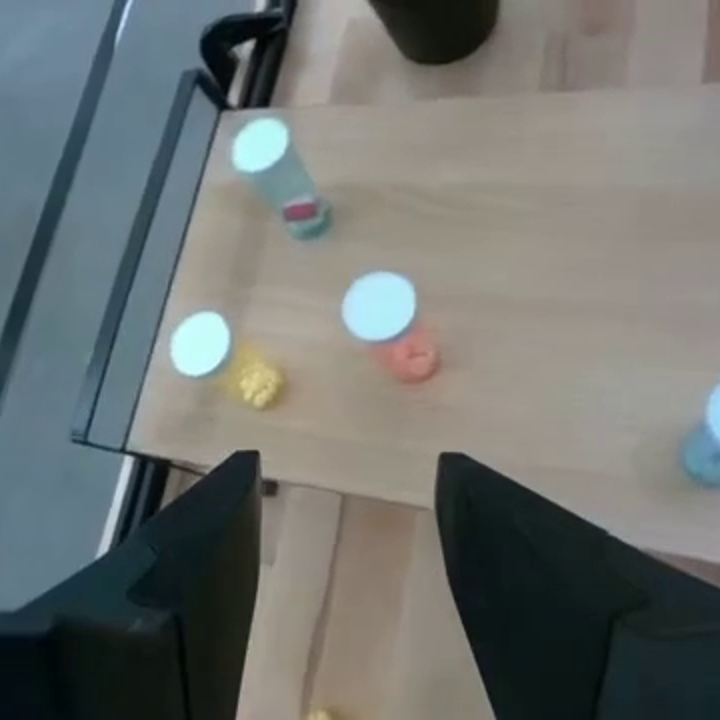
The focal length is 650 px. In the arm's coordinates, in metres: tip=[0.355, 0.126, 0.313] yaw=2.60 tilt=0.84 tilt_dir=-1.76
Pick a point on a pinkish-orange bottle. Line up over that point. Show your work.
Pinkish-orange bottle: pixel (381, 313)
Going straight down, the gripper lands at: (473, 577)
Offset right in the picture ~ -0.013 m
Offset up in the picture ~ 0.082 m
Picture right, in the arm's axes = (cos(yaw), sin(yaw)) = (cos(2.60), sin(2.60)) = (-0.857, 0.516)
Picture up, in the arm's axes = (-sin(yaw), cos(yaw)) = (-0.516, -0.857)
Move = offset right * picture right + offset up * picture up = -0.013 * (-0.857, 0.516) + 0.082 * (-0.516, -0.857) = (-0.031, -0.077) m
New position = tip + move = (0.355, 0.126) + (-0.031, -0.077) = (0.324, 0.049) m
Length of the move = sqrt((-0.031)**2 + (-0.077)**2) = 0.083 m
Lined up to begin with (within 0.02 m)? 0.083 >= 0.02, so no
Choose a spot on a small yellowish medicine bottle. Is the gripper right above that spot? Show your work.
Small yellowish medicine bottle: pixel (217, 359)
Going straight down, the gripper lands at: (473, 577)
Offset right in the picture ~ -0.077 m
Offset up in the picture ~ 0.076 m
Picture right, in the arm's axes = (cos(yaw), sin(yaw)) = (cos(2.60), sin(2.60)) = (-0.857, 0.516)
Picture up, in the arm's axes = (-sin(yaw), cos(yaw)) = (-0.516, -0.857)
Move = offset right * picture right + offset up * picture up = -0.077 * (-0.857, 0.516) + 0.076 * (-0.516, -0.857) = (0.027, -0.105) m
New position = tip + move = (0.355, 0.126) + (0.027, -0.105) = (0.382, 0.021) m
Length of the move = sqrt(0.027**2 + (-0.105)**2) = 0.108 m
Lined up (within 0.02 m)? 0.108 >= 0.02, so no
